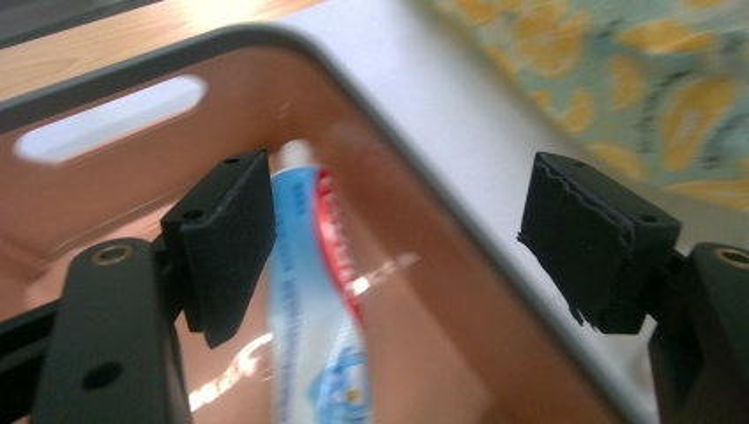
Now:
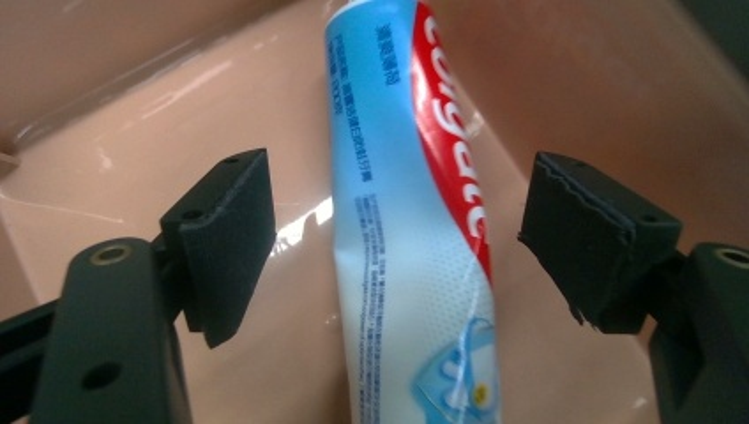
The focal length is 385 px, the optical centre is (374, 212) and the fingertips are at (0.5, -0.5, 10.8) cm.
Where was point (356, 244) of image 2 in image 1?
[280, 312]
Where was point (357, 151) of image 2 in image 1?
[282, 253]
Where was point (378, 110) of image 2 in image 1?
[294, 229]
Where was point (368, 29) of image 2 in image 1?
[290, 184]
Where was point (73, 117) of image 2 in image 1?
[96, 236]
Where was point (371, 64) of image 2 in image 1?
[291, 203]
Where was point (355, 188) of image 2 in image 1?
[282, 276]
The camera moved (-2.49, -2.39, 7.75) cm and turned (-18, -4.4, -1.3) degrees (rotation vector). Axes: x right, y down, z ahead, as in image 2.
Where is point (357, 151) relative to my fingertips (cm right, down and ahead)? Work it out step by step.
Same point in image 1: (282, 253)
Lens distortion: small
Corrected for the turn = (282, 253) rotated by (18, 4.4, 1.3) degrees = (312, 129)
Shift in x = 312 - 357 = -45 px
Pixels from centre = 312 - 374 = -62 px
Depth = (focal length * move right - pixels from centre * move ahead) / shift = (385 * (-2.49) - (-62) * 7.75) / (-45) = (-958.65 - (-480.5)) / (-45) = -478.15 / (-45) = 10.6 cm
Right of the camera = (x - centre x) * depth / focal length = (357 - 374) * 10.6 / 385 = -0.5 cm
Down from the camera = (y - centre y) * depth / focal length = (151 - 212) * 10.6 / 385 = -1.7 cm
From the fingertips = (right, down, depth) - fingertips = (-0.5, -1.7, 10.6) - (0.5, -0.5, 10.8) = (-1.0, -1.2, -0.2) cm
Is that point where the fingertips would close? maybe
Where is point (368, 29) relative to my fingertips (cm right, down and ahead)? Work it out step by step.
Same point in image 1: (290, 184)
Lens distortion: small
Corrected for the turn = (290, 184) rotated by (18, 4.4, 1.3) degrees = (318, 55)
Shift in x = 318 - 368 = -50 px
Pixels from centre = 318 - 374 = -56 px
Depth = (focal length * move right - pixels from centre * move ahead) / shift = (385 * (-2.49) - (-56) * 7.75) / (-50) = (-958.65 - (-434)) / (-50) = -524.65 / (-50) = 10.5 cm
Right of the camera = (x - centre x) * depth / focal length = (368 - 374) * 10.5 / 385 = -0.2 cm
Down from the camera = (y - centre y) * depth / focal length = (29 - 212) * 10.5 / 385 = -5.0 cm
From the fingertips = (right, down, depth) - fingertips = (-0.2, -5.0, 10.5) - (0.5, -0.5, 10.8) = (-0.7, -4.5, -0.3) cm
Is that point where the fingertips would close? no
